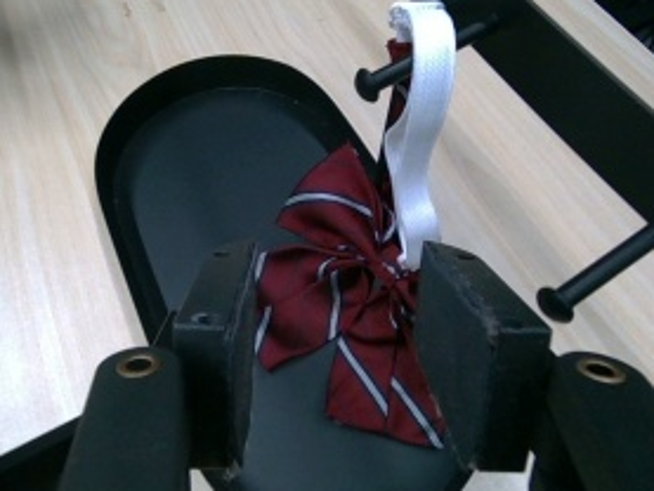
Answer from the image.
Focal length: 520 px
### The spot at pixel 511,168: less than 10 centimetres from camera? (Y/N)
N

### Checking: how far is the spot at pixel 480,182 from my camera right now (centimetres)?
Approximately 33.9 centimetres

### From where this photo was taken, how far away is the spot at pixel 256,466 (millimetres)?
Approximately 253 millimetres

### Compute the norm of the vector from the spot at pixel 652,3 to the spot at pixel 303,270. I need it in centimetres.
Approximately 138.4 centimetres

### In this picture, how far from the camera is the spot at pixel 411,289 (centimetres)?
Approximately 24.6 centimetres

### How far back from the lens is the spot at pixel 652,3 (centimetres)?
Approximately 126.6 centimetres

